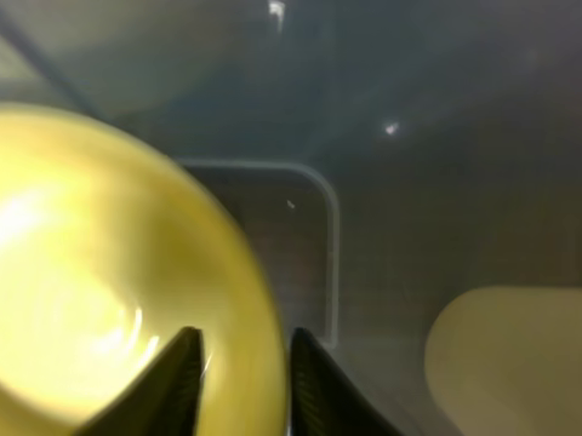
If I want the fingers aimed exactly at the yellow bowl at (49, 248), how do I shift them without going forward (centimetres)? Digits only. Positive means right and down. [-7.0, -0.2]
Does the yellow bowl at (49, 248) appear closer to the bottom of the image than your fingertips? no
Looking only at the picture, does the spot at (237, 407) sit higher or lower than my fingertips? lower
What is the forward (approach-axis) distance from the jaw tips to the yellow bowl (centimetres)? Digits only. 5.2
